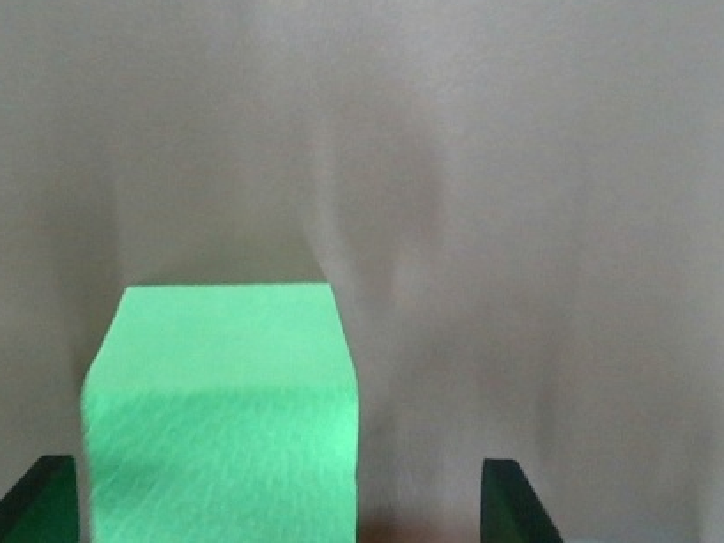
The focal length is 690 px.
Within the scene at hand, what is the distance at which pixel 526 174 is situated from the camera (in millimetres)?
202

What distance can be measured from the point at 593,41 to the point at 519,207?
0.051 meters

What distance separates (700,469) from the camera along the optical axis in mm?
245

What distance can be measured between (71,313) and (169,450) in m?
0.075

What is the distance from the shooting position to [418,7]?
0.598 ft

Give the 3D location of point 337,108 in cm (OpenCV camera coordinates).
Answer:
(-0.7, -4.5, 18.8)

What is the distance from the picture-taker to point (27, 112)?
6.96 inches

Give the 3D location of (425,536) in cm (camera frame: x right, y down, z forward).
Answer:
(2.1, 9.0, 23.9)

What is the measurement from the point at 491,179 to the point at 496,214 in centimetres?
1.1

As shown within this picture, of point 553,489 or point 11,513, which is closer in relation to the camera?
point 11,513

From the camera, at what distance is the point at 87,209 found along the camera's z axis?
0.187 m

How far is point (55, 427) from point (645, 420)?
190 mm

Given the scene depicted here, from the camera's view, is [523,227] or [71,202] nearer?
[71,202]

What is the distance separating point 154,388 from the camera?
13.9cm

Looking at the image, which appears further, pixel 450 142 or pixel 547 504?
pixel 547 504

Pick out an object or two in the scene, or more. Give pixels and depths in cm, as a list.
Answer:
- green block (222,453): 14.4 cm

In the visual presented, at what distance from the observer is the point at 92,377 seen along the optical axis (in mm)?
141

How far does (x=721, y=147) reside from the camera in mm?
208
